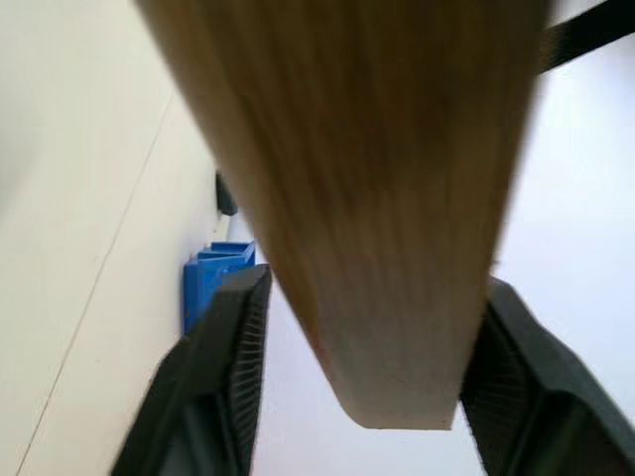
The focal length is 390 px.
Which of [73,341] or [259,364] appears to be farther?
[73,341]

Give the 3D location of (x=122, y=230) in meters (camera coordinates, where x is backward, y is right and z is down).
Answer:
(-0.300, -0.146, -0.005)

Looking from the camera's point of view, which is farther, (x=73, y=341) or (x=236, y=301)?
(x=73, y=341)

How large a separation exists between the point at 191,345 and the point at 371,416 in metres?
0.062

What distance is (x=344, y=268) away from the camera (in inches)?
2.43

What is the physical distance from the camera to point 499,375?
65mm

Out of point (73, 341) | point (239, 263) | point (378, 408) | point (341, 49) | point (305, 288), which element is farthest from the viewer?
point (239, 263)

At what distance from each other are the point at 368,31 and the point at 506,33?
1.5 cm

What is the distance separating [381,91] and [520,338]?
0.045 m

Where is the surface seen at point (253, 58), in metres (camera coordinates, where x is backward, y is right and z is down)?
(-0.049, -0.007, -0.023)

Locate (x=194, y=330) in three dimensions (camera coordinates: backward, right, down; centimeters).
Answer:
(-6.8, -2.1, 1.6)

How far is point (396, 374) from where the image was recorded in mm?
82

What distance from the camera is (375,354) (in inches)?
3.06

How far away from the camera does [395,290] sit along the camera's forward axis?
6.3cm

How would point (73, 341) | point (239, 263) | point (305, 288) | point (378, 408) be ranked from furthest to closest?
1. point (239, 263)
2. point (73, 341)
3. point (378, 408)
4. point (305, 288)

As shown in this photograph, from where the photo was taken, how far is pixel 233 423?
0.062 meters

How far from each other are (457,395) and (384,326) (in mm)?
30

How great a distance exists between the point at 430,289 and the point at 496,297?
17 millimetres

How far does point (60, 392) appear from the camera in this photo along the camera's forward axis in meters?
0.228

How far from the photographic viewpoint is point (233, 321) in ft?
0.223

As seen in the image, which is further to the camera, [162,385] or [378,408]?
[378,408]

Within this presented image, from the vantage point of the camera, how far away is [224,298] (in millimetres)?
74

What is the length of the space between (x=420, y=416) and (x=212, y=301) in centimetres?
6.2
